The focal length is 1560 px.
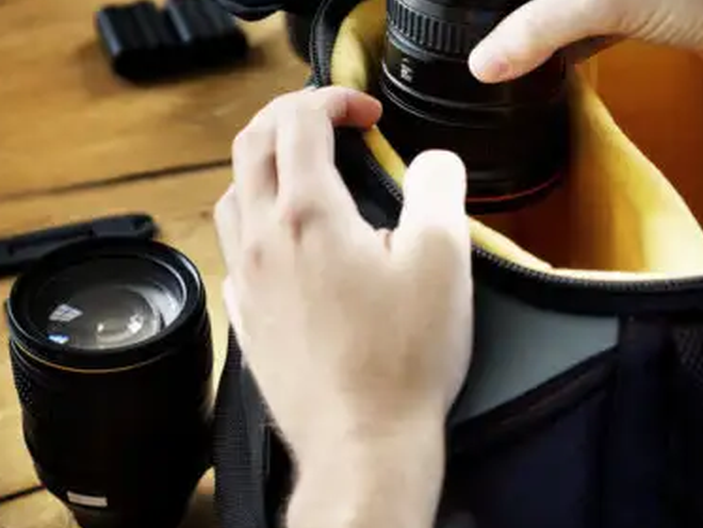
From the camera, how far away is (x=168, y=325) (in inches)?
26.4

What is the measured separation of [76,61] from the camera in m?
1.02

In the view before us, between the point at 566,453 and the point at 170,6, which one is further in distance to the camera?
the point at 170,6

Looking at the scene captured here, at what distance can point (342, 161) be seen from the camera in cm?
64

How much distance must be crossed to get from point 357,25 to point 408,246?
186 millimetres

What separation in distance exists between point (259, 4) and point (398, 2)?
13 centimetres

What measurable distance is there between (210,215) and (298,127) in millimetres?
295

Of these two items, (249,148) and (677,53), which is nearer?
(249,148)

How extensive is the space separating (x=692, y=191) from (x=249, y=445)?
0.31 m

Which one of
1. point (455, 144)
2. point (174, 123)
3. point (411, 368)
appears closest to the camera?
point (411, 368)

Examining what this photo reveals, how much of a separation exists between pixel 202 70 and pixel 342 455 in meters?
0.50

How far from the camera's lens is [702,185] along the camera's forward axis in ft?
2.73

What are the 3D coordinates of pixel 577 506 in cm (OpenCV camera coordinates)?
(8, 9, 58)

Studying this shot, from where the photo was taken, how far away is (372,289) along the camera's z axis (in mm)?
562

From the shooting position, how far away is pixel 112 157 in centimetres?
94

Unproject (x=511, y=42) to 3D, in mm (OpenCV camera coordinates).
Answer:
(64, -89, 620)

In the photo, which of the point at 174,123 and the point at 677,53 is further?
the point at 174,123

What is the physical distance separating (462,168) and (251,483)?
0.16 meters

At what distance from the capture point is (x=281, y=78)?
1006mm

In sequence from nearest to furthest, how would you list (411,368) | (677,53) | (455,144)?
(411,368) → (455,144) → (677,53)

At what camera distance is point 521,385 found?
1.83 feet

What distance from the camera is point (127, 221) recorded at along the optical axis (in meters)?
0.88

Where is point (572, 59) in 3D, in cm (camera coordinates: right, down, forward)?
(10, -10, 72)
